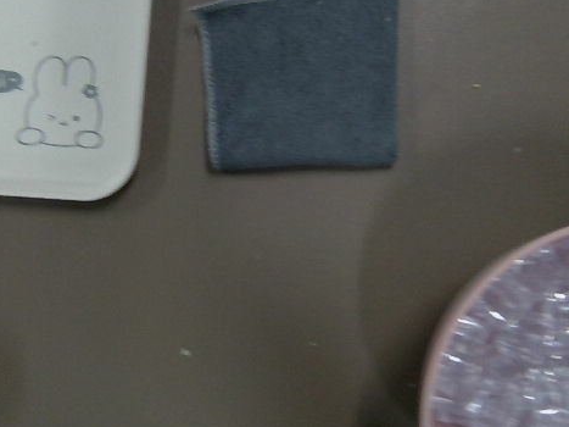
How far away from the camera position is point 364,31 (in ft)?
1.193

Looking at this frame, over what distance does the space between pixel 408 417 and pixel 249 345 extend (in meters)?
0.112

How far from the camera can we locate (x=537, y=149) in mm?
371

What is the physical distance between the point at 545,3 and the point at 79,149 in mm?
323

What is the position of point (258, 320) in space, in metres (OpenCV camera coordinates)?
(-0.017, 0.070, 0.376)

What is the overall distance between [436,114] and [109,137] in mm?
219

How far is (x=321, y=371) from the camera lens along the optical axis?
1.229ft

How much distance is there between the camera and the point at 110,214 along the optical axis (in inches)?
14.85

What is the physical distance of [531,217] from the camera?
0.371m

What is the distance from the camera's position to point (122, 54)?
375 mm

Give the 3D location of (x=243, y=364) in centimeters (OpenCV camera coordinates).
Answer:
(-2.8, 9.9, 37.6)

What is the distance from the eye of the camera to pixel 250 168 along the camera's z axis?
1.231 ft

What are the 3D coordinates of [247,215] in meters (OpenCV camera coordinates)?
(-0.025, 0.001, 0.376)

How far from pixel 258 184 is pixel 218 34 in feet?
0.338

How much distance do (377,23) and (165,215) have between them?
0.615 feet

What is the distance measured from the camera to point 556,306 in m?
0.318

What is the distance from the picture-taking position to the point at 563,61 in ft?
1.217

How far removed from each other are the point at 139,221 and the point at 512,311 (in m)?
0.234
